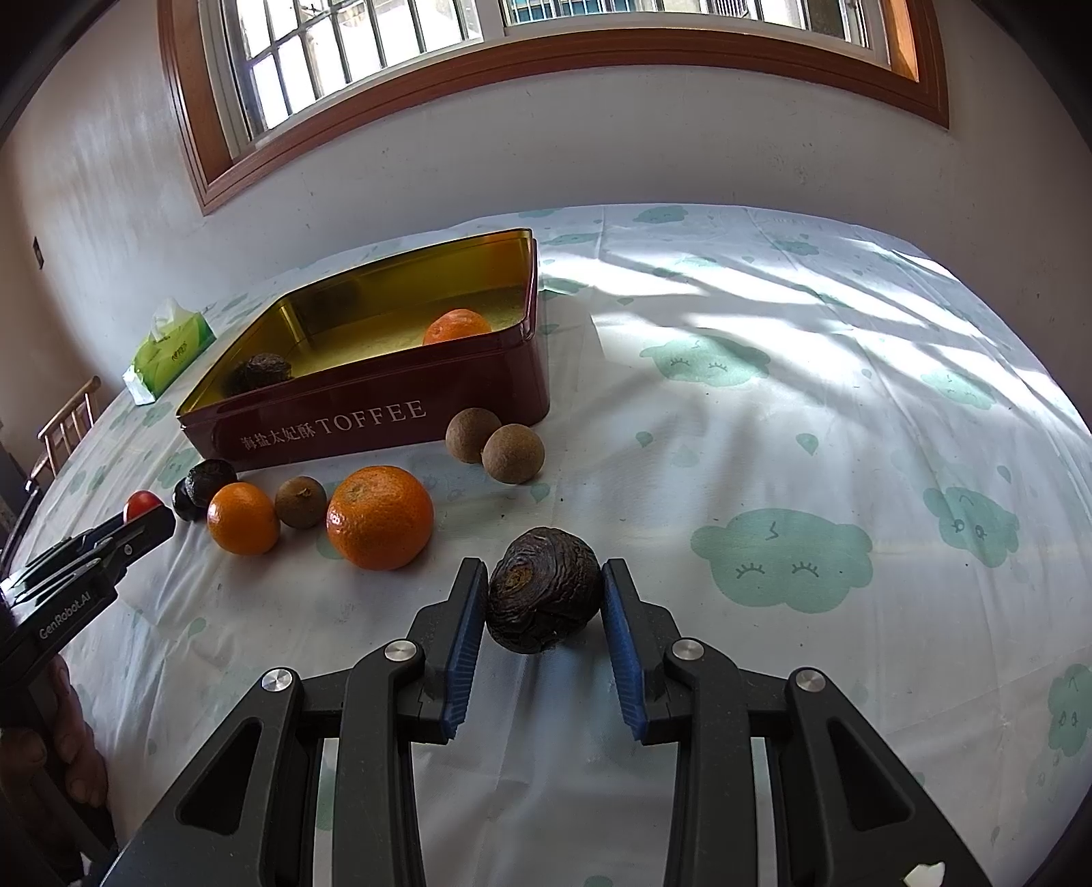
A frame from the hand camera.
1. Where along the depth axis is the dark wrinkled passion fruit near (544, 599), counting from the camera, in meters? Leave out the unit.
0.106
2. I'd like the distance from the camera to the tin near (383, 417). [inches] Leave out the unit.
7.5
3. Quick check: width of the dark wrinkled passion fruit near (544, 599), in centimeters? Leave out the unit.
3.1
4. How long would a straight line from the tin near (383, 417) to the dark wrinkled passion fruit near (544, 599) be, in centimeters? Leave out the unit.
12.7
